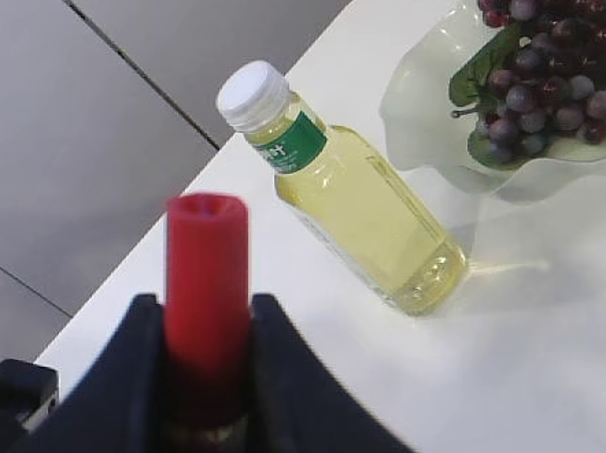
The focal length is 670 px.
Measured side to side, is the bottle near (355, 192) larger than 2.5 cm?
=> yes
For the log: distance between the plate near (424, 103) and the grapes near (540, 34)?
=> approx 10.1 cm
